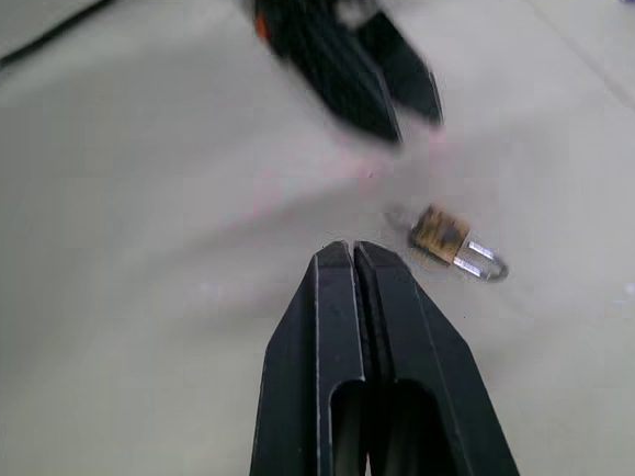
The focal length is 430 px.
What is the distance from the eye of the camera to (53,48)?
9.85 inches

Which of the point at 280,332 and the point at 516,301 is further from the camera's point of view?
the point at 516,301

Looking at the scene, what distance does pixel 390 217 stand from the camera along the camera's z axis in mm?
216

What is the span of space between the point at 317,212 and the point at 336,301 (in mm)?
146

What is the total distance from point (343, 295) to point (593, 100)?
0.288 metres

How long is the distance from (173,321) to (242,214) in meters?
0.060

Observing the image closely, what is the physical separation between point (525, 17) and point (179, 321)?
1.045 feet

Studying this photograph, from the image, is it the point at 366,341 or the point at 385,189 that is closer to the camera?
the point at 366,341

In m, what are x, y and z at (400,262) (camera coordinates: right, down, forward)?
(0.015, 0.005, 0.081)

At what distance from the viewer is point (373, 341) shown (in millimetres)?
66

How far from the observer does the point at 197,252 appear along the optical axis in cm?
20.0

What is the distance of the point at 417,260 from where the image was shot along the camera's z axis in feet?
0.681

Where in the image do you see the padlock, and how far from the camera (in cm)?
(442, 237), 21.3 cm

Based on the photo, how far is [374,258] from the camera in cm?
8.2

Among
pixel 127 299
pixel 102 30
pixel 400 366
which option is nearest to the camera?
pixel 400 366

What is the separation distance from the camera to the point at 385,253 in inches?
3.32

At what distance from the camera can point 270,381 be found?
6.3 cm

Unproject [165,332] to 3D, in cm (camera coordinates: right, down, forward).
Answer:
(-6.3, 3.9, 18.0)
